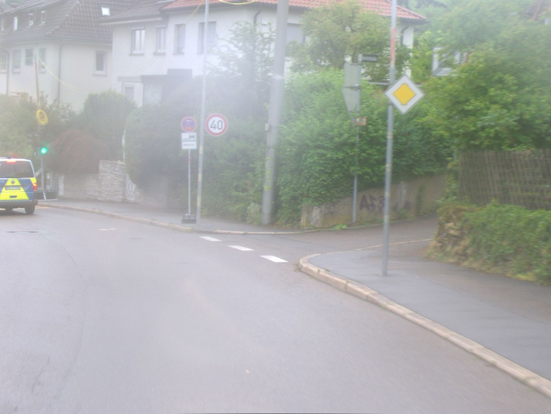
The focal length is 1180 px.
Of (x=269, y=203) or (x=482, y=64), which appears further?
(x=269, y=203)

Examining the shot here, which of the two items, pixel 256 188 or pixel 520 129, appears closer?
pixel 520 129

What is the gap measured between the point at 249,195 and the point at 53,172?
56.4ft

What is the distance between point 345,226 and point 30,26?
54.3 metres

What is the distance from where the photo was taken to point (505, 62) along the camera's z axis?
813 inches

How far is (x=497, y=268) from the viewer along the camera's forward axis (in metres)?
18.0

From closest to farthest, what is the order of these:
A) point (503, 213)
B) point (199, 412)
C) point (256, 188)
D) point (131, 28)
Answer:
1. point (199, 412)
2. point (503, 213)
3. point (256, 188)
4. point (131, 28)

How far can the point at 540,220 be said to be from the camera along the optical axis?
16.9 metres

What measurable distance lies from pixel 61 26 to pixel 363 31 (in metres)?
30.9

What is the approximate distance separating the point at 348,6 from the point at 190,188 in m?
9.80

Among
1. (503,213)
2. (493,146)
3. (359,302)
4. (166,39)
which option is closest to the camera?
(359,302)

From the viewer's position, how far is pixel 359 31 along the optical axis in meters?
43.9

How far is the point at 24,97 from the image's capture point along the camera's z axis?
64369 mm

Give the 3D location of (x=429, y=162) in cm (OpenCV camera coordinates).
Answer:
(397, -114, 3043)

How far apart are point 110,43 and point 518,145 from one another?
53605mm

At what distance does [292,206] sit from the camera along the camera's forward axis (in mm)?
31500

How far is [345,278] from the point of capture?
54.1 feet

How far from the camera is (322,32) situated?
45.6m

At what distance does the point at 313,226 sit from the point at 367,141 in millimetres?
2480

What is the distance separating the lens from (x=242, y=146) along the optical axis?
36.2 meters

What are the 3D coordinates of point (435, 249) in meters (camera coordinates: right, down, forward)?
(3.02, 0.79, 22.26)

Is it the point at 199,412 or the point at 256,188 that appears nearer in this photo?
the point at 199,412

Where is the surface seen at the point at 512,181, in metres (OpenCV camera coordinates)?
(3.75, -0.40, 18.71)
